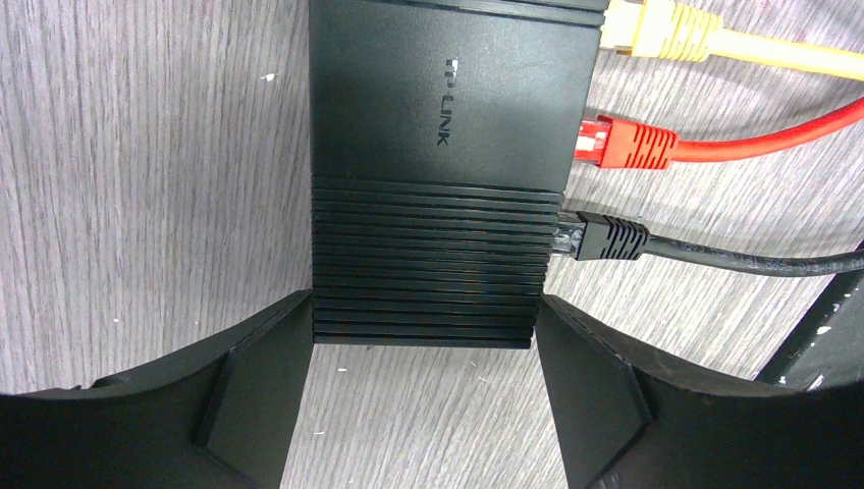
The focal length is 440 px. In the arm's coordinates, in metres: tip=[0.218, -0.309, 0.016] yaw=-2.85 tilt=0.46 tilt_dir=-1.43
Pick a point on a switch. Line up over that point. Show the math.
Switch: at (449, 122)
Spot straight below the gripper: (422, 299)
Offset right in the picture ~ 0.006 m
Offset up in the picture ~ 0.061 m
Picture right, in the arm's axes = (cos(yaw), sin(yaw)) = (cos(-2.85), sin(-2.85)) = (-0.958, -0.287)
Picture up, in the arm's axes = (-sin(yaw), cos(yaw)) = (0.287, -0.958)
Move = offset right * picture right + offset up * picture up = 0.006 * (-0.958, -0.287) + 0.061 * (0.287, -0.958) = (0.012, -0.060) m
Goal = tip + move = (0.218, -0.309) + (0.012, -0.060) = (0.230, -0.369) m
Length of the move = sqrt(0.012**2 + (-0.060)**2) = 0.061 m
Lined up before moving (within 0.02 m)? 0.061 >= 0.02, so no
